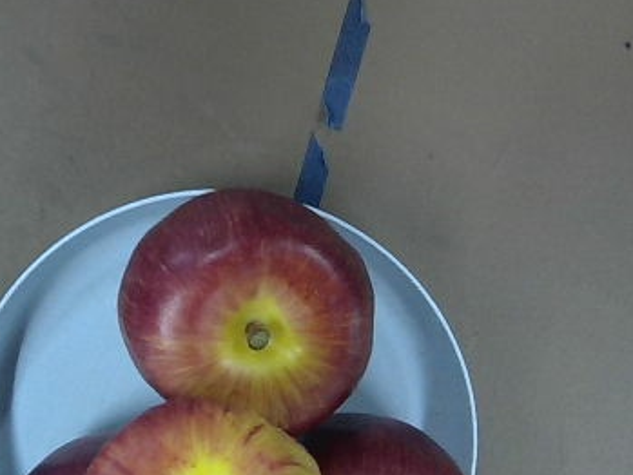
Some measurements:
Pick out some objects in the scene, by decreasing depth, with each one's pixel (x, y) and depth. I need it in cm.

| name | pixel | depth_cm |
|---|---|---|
| blue tape strip | [311, 185] | 30.1 |
| red apple | [234, 298] | 23.3 |

